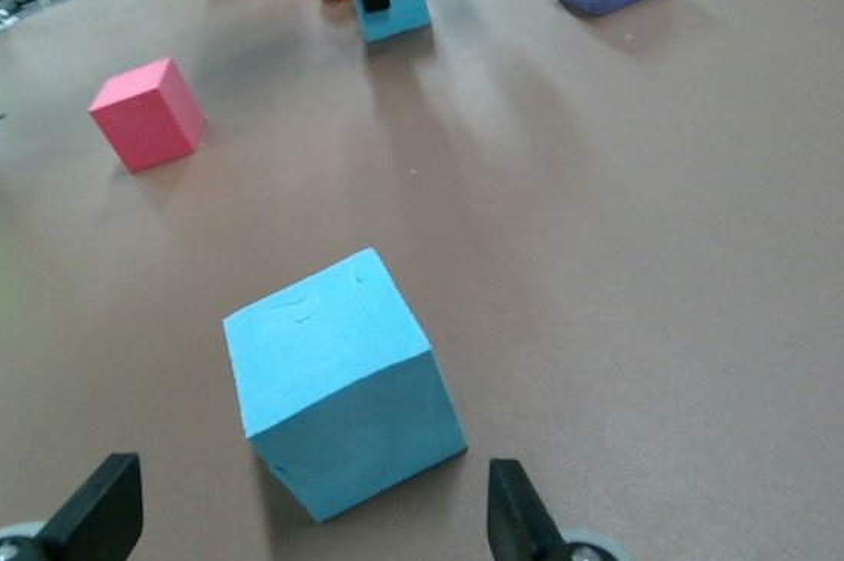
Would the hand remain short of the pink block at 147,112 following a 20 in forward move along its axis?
No
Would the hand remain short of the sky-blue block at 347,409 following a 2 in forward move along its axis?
No
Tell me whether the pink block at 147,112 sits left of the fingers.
Yes
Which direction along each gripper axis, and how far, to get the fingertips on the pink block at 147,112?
5.9 in to the left; 5.3 in up; 12.0 in forward
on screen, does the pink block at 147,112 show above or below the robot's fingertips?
Above
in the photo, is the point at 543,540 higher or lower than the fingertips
Lower
